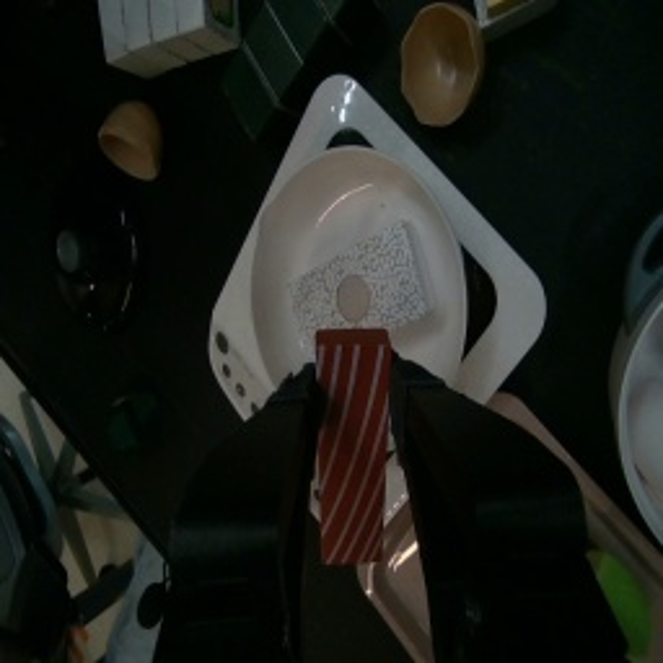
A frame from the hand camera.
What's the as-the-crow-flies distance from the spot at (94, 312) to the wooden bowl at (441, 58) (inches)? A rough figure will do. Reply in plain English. Straight-line distance, the spot at (94, 312) to the wooden bowl at (441, 58): 12 inches.
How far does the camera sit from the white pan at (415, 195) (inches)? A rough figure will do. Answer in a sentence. From where the picture was taken, the white pan at (415, 195) is about 7 inches away.
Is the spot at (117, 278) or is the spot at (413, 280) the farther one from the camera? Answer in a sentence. Out of the spot at (117, 278) and the spot at (413, 280), the one further from the camera is the spot at (117, 278).
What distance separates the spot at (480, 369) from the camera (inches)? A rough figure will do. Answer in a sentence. The estimated depth of the spot at (480, 369) from the camera is 8 inches.
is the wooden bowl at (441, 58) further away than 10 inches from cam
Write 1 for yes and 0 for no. 0
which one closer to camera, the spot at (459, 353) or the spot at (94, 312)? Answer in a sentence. Between the spot at (94, 312) and the spot at (459, 353), the nearer to the camera turns out to be the spot at (459, 353).
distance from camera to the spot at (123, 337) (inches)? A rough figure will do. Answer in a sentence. The estimated depth of the spot at (123, 337) from the camera is 14 inches.
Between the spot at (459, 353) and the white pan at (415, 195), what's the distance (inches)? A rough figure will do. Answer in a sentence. A straight line from the spot at (459, 353) to the white pan at (415, 195) would be 2 inches long.
